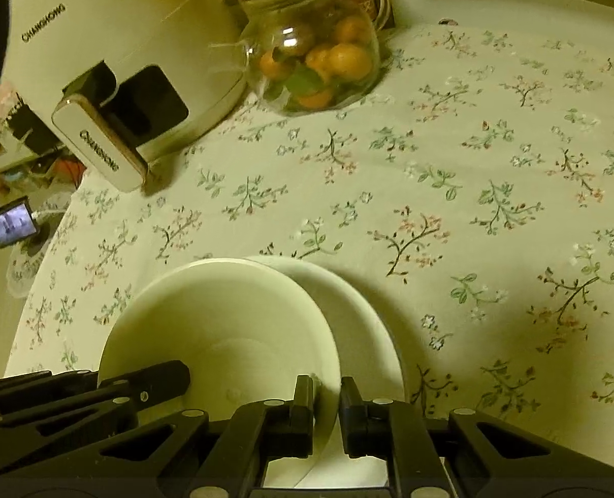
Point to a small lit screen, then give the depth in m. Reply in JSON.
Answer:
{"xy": [12, 221], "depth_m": 0.616}

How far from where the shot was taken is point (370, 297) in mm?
246

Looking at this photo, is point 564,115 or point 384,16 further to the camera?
point 384,16

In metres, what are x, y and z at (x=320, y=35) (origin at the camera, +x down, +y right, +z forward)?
(-0.207, 0.011, 0.321)

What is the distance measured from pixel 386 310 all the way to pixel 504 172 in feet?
0.486

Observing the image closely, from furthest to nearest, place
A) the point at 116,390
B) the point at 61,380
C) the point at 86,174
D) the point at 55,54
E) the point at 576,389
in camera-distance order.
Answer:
the point at 86,174, the point at 55,54, the point at 576,389, the point at 61,380, the point at 116,390

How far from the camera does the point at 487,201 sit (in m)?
0.256

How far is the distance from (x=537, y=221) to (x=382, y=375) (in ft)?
0.566

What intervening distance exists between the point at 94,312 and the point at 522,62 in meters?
0.515

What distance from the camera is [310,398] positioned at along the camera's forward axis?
0.368 ft

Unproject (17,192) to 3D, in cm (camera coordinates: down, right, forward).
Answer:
(-29.2, -127.3, 128.4)

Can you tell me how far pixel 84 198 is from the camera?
0.420 meters

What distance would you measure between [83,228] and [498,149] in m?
0.442

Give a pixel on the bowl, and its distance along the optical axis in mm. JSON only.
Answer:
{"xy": [218, 322], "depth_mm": 180}

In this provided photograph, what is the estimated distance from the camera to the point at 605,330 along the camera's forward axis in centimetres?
18.5

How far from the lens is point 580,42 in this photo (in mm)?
328

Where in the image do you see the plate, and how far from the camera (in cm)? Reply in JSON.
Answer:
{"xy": [366, 329], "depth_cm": 17.7}

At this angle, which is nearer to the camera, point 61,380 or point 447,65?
point 61,380

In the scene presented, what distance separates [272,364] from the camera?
17.7 centimetres

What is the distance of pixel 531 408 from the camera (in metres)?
0.179
